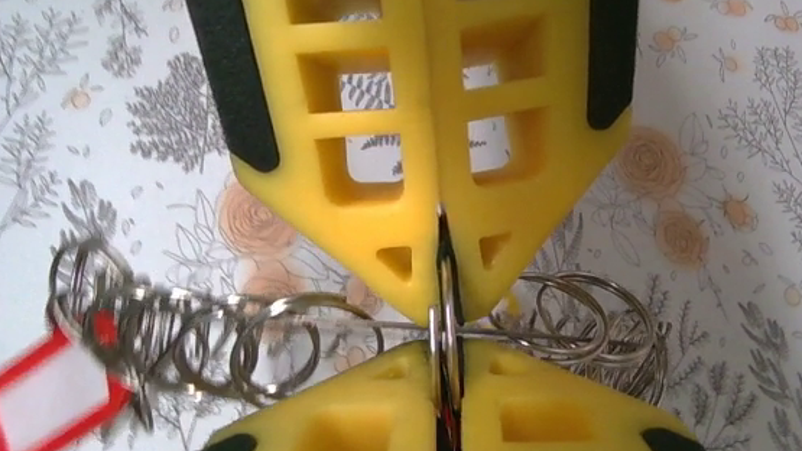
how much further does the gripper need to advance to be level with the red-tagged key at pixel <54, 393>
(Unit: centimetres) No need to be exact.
9 centimeters
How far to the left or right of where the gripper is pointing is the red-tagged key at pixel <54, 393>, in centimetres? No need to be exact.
left 15 centimeters
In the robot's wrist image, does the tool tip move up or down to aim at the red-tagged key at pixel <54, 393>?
down
